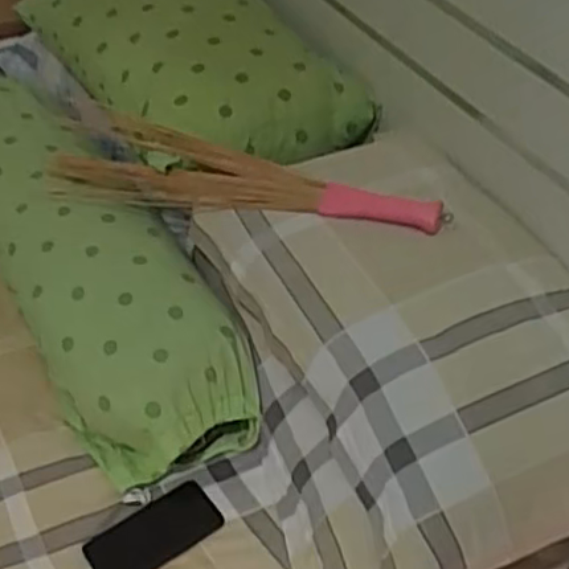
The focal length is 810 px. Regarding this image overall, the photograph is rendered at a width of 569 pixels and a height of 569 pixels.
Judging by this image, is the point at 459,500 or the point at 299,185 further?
the point at 299,185

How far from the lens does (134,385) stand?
1.03m

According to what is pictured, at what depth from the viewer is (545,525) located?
921mm

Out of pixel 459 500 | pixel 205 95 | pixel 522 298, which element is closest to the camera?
pixel 459 500

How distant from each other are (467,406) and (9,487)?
0.58 m

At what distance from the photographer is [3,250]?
1.22m

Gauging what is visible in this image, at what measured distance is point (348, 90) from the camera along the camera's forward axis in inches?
50.88

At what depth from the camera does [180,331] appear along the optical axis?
106.1cm

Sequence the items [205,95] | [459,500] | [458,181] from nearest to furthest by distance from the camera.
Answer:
[459,500]
[458,181]
[205,95]

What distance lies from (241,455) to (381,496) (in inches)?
9.12

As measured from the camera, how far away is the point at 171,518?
100.0 cm

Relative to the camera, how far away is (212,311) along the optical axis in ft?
3.60

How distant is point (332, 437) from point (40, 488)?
378mm

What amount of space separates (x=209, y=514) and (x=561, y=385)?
44.6cm

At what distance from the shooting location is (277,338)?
3.445 ft

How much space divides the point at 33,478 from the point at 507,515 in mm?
578

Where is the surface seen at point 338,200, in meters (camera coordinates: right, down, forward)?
(0.071, -0.113, 1.089)

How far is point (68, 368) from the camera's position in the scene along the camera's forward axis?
107.8 cm

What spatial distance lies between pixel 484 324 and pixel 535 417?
120 mm

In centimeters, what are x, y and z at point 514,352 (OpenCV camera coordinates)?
(25.9, 7.7, 93.5)

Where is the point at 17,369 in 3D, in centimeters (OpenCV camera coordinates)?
(-38.4, 12.3, 114.4)

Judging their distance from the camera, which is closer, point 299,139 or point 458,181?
point 458,181

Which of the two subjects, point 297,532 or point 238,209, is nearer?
point 297,532
